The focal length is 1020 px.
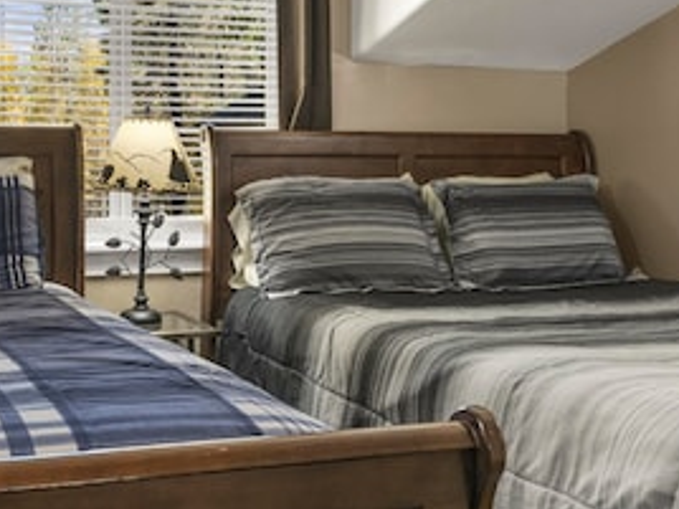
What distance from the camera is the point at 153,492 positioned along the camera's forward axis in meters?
1.02

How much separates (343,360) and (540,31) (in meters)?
1.70

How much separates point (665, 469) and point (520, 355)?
53cm

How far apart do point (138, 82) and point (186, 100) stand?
18cm

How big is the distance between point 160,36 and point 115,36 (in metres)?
0.16

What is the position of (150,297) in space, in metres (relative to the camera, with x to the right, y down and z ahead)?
(-0.63, 0.14, 3.39)

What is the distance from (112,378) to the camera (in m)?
1.53

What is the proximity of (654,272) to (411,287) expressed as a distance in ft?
3.78

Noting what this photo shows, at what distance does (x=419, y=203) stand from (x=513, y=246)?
0.31m

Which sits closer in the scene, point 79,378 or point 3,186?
point 79,378

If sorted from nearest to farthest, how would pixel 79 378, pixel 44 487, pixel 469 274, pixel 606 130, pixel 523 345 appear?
pixel 44 487 < pixel 79 378 < pixel 523 345 < pixel 469 274 < pixel 606 130

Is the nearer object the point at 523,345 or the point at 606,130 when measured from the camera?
the point at 523,345

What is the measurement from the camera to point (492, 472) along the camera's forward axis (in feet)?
3.84

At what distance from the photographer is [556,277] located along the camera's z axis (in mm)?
3270

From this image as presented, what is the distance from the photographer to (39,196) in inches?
120

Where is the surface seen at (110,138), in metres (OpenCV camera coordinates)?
(-0.76, -0.39, 3.32)

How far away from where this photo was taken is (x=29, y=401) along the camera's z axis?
1.37 metres

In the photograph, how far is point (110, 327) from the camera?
205 centimetres

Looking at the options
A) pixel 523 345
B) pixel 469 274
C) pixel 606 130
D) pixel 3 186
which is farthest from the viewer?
pixel 606 130

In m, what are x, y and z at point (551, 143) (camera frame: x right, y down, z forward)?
(0.78, -0.42, 3.95)

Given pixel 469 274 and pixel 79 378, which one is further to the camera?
pixel 469 274

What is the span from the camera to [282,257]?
3020mm

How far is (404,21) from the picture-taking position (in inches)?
136
